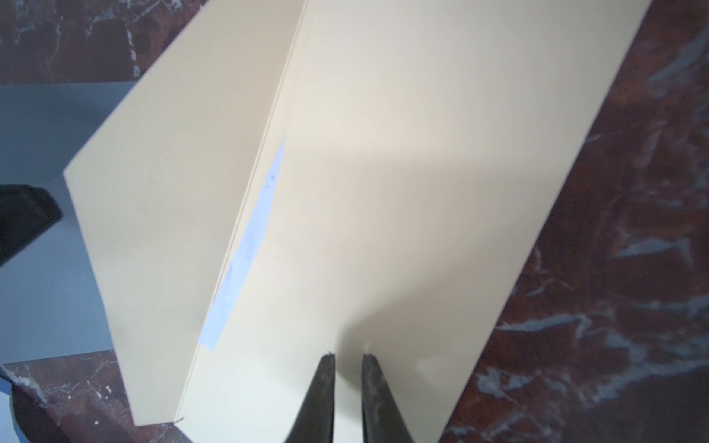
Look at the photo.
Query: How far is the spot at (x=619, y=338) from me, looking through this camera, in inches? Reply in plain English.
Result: From where the picture was taken, the spot at (x=619, y=338) is about 3.0 inches away.
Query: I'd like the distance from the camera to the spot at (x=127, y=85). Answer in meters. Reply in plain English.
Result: The spot at (x=127, y=85) appears at a camera distance of 0.117 meters.
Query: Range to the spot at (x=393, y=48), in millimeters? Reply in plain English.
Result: In this image, the depth of the spot at (x=393, y=48) is roughly 90 millimeters.
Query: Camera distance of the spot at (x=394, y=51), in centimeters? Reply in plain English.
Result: The spot at (x=394, y=51) is at a depth of 9.0 centimeters.
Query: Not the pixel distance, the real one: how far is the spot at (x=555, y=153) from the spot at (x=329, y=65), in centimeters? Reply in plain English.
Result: In the real scene, the spot at (x=555, y=153) and the spot at (x=329, y=65) are separated by 8.3 centimeters, point to point.
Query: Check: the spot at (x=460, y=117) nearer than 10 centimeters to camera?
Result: yes
